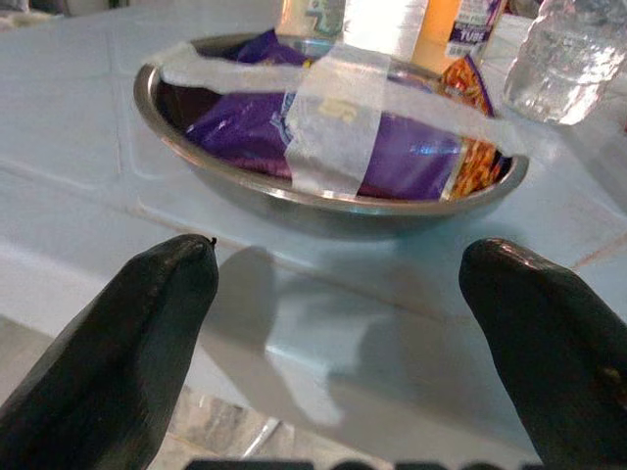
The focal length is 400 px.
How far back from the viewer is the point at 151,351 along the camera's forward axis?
0.213 ft

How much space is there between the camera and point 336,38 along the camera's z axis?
303 mm

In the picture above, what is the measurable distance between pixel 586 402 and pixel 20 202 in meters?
0.164

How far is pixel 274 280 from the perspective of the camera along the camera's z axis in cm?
12.7

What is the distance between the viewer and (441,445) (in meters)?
0.103

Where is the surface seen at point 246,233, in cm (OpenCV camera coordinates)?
(-2.5, -0.1, 14.0)

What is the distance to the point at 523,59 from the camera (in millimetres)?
265

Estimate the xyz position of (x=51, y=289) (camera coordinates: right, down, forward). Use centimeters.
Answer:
(-8.2, 1.7, 12.0)

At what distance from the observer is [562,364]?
0.214ft

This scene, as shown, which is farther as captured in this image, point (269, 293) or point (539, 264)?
point (269, 293)

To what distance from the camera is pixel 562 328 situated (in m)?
0.065

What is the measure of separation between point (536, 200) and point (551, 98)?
11.8 centimetres

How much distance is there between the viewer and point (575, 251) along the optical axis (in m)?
0.162

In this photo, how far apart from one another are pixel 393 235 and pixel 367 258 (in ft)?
0.042

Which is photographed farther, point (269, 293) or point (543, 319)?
point (269, 293)

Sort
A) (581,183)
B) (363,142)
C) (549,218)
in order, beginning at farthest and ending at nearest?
(581,183), (549,218), (363,142)

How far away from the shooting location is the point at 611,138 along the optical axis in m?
0.262

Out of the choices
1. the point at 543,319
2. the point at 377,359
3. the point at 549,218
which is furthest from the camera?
the point at 549,218

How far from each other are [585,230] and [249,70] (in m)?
0.165

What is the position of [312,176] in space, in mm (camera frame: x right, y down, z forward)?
(-2, -22, 152)

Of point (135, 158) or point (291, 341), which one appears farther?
point (135, 158)

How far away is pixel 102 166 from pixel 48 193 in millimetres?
23

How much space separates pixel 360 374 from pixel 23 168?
0.143 m
